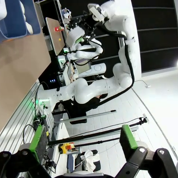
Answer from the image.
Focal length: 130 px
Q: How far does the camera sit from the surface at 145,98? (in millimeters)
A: Roughly 3445 mm.
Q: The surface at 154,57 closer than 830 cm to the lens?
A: Yes.
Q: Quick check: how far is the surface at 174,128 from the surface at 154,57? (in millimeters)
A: Roughly 2782 mm.
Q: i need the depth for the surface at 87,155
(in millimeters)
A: Roughly 1992 mm.
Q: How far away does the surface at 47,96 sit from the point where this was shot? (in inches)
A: Roughly 38.6 in.
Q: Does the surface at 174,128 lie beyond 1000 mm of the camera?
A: Yes.
